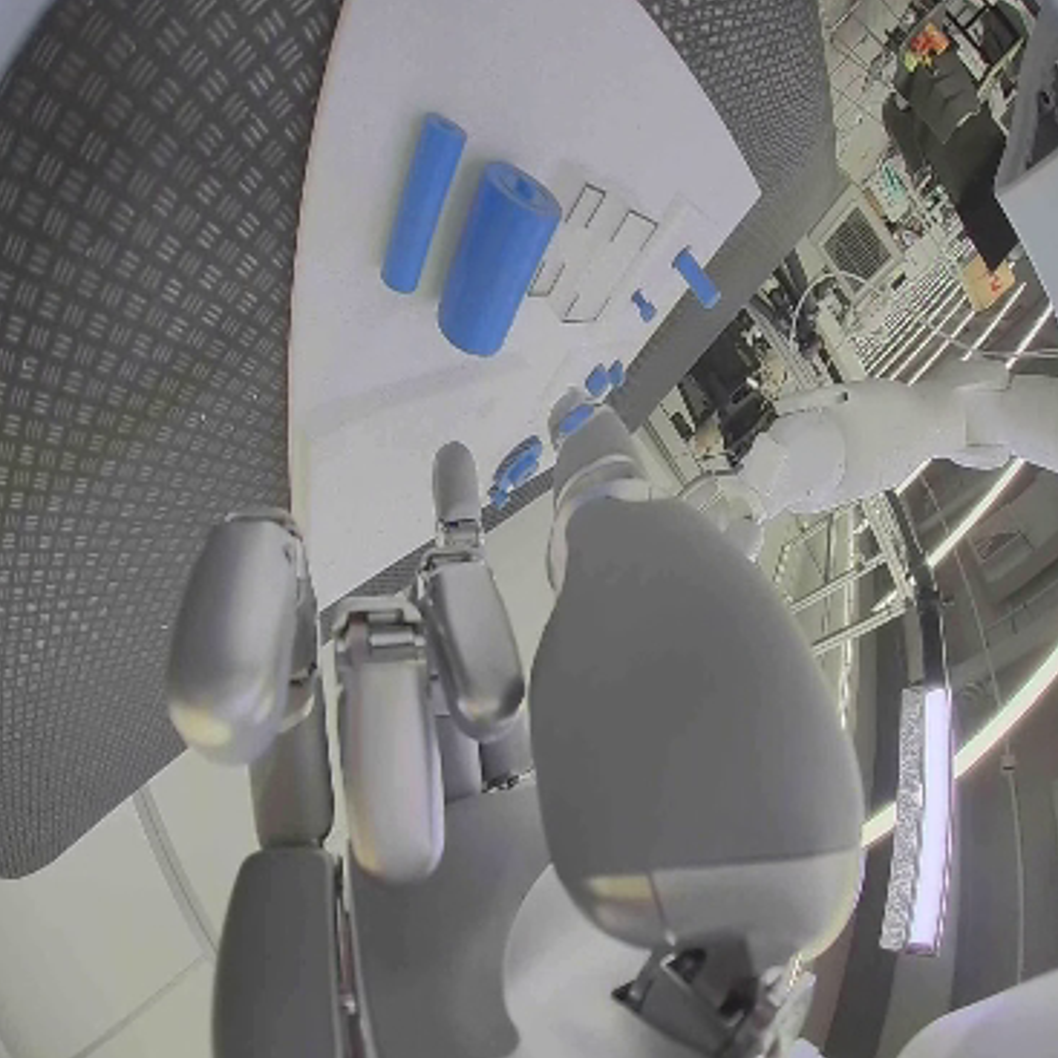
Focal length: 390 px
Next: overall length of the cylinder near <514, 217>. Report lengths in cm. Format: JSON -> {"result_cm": 6.1}
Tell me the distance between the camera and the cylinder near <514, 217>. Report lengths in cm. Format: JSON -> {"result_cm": 11.3}
